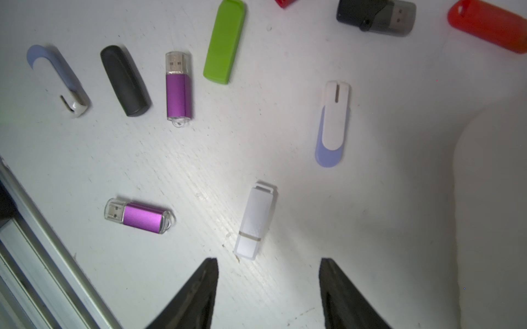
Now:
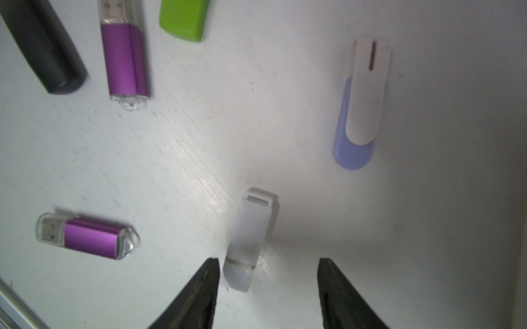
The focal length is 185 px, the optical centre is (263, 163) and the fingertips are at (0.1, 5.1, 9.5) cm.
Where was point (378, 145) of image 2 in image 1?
[346, 151]
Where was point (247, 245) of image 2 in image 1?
[255, 222]
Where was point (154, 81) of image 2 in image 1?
[195, 108]
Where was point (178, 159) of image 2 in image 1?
[208, 161]
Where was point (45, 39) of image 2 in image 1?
[130, 82]
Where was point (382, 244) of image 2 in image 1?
[354, 224]
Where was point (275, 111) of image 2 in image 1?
[276, 128]
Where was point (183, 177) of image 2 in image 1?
[210, 174]
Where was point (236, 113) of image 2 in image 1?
[249, 130]
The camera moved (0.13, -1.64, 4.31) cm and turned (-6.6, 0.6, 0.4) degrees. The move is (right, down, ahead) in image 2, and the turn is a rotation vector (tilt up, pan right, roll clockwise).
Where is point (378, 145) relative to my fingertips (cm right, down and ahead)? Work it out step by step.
Match in image 1: (346, 151)
Lens distortion: small
Corrected for the turn = (346, 151) rotated by (6.6, -0.6, -0.4) degrees = (345, 129)
Shift in x = 345 - 378 = -33 px
Pixels from centre = 345 - 263 = 82 px
Depth = (focal length · move right - pixels from centre · move ahead) / shift = (185 · 0.13 - 82 · 4.31) / (-33) = (24.05 - 353.42) / (-33) = -329.37 / (-33) = 10.0 cm
Right of the camera = (x - centre x) · depth / focal length = (378 - 263) · 10.0 / 185 = 6.2 cm
Down from the camera = (y - centre y) · depth / focal length = (145 - 163) · 10.0 / 185 = -1.0 cm
Offset = (right, down, depth) - fingertips = (6.2, -1.0, 10.0) - (0.1, 5.1, 9.5) = (6.1, -6.1, 0.5) cm
If I closed now, would that point be between the fingertips? no
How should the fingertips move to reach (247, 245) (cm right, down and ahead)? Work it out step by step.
Match in image 1: (255, 222)
Lens distortion: small
Corrected for the turn = (255, 222) rotated by (6.6, -0.6, -0.4) degrees = (254, 199)
Shift in y = 199 - 245 = -46 px
Pixels from centre = 199 - 163 = 36 px
Depth = (focal length · move down - pixels from centre · move ahead) / shift = (185 · (-1.64) - 36 · 4.31) / (-46) = (-303.4 - 155.16) / (-46) = -458.56 / (-46) = 10.0 cm
Right of the camera ≈ -0.9 cm
Down from the camera ≈ 4.1 cm
Offset = (right, down, depth) - fingertips = (-0.9, 4.1, 10.0) - (0.1, 5.1, 9.5) = (-1.0, -1.0, 0.5) cm
If I closed now, would that point be between the fingertips? maybe
